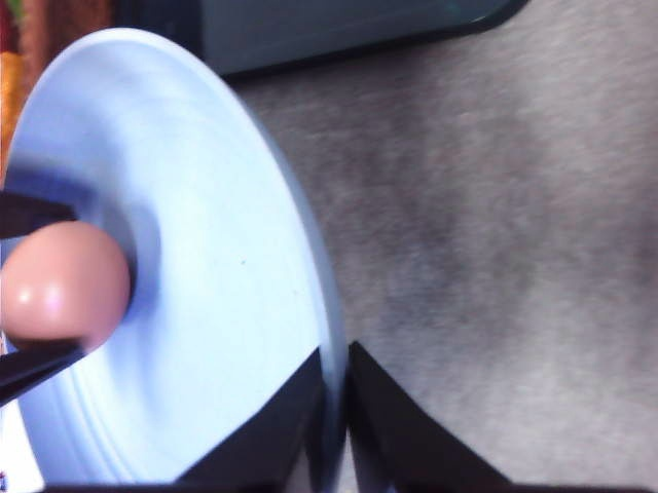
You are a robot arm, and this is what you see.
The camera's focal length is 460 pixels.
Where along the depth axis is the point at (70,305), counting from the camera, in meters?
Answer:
0.169 m
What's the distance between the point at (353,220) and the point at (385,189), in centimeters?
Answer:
2.0 cm
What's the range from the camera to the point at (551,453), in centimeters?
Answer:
15.1 cm
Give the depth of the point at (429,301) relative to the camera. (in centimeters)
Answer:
17.7 cm
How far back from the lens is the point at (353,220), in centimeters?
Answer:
19.9 cm
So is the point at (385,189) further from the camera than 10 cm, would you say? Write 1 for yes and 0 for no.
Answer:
1
